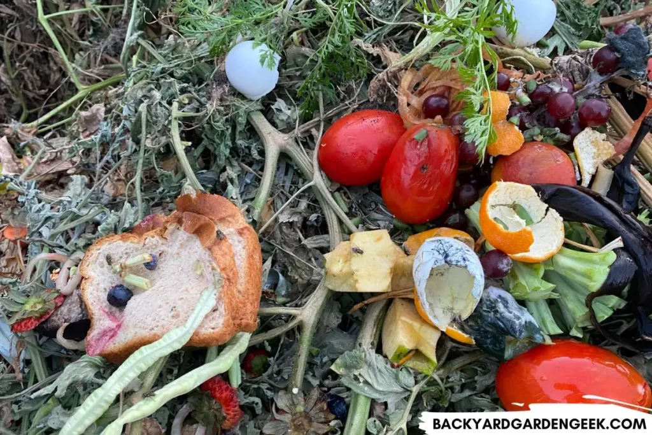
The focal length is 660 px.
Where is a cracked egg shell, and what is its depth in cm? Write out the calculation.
Position in the image: (447, 280)
Edge pixels: (443, 237), (451, 323)
Apparent size = √((451 − 443)² + (323 − 237)²) = 86 px
Physical size ≈ 5.4 cm
Distance from the camera = focal length × physical size / apparent size = 660 × 5.4 / 86 = 41.4 cm
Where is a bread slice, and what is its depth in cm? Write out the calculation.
Position in the image: (174, 278)
Edge pixels: (91, 318), (256, 239)
Apparent size = √((256 − 91)² + (318 − 239)²) = 183 px
Physical size ≈ 11.9 cm
Distance from the camera = focal length × physical size / apparent size = 660 × 11.9 / 183 = 42.9 cm
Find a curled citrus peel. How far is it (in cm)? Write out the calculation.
Position in the image: (520, 222)
Edge pixels: (485, 193), (556, 252)
Apparent size = √((556 − 485)² + (252 − 193)²) = 92 px
Physical size ≈ 5.9 cm
Distance from the camera = focal length × physical size / apparent size = 660 × 5.9 / 92 = 42.3 cm
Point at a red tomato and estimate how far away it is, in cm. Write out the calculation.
Position in the image: (420, 174)
Edge pixels: (405, 221), (436, 126)
Apparent size = √((436 − 405)² + (221 − 126)²) = 100 px
Physical size ≈ 6.7 cm
Distance from the camera = focal length × physical size / apparent size = 660 × 6.7 / 100 = 44.2 cm
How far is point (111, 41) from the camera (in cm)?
58.9
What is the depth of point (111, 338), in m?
0.420
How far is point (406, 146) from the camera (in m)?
0.440
